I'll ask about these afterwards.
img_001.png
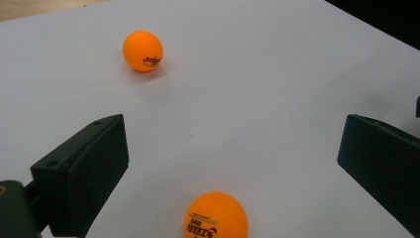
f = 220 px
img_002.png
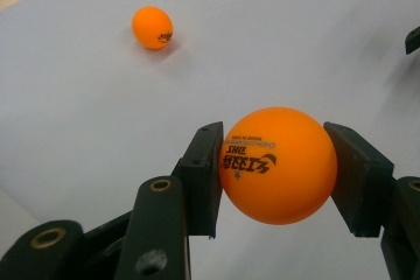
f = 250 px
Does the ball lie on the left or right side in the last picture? Right.
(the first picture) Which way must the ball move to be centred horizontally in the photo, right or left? Right.
